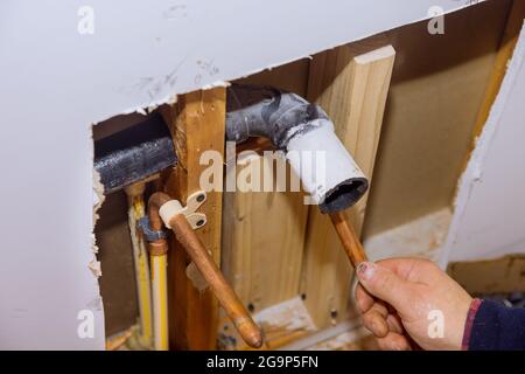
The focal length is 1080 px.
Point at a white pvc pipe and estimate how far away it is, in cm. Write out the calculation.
Pixel: (324, 166)
Edges: (306, 132), (345, 202)
Size in the image = √((345 - 306)² + (202 - 132)²) = 80 px
Actual size ≈ 7.5 cm
Distance = focal length · actual size / size in the image = 1080 · 7.5 / 80 = 101.2 cm
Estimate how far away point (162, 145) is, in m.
1.023
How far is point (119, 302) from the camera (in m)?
1.295
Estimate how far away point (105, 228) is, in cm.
115.7
